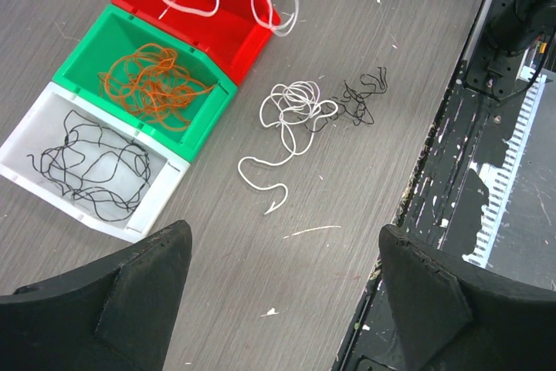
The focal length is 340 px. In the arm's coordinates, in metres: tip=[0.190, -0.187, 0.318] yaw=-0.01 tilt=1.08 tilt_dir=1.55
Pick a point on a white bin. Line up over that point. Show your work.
White bin: pixel (38, 134)
Spot straight below the gripper: (282, 247)
Error right in the image ≈ -0.294 m
Error up in the image ≈ 0.128 m
Image right, in the arm's axes = (cos(yaw), sin(yaw)) = (cos(-0.01), sin(-0.01)) = (1.000, -0.010)
Image up, in the arm's axes = (-sin(yaw), cos(yaw)) = (0.010, 1.000)
Move = error right × image right + error up × image up = -0.294 × (1.000, -0.010) + 0.128 × (0.010, 1.000) = (-0.293, 0.131) m
Target = tip + move = (0.190, -0.187) + (-0.293, 0.131) = (-0.103, -0.056) m
Length of the move = √((-0.293)² + 0.131²) = 0.321 m
Lined up before moving (within 0.02 m)? 0.321 ≥ 0.02, so no
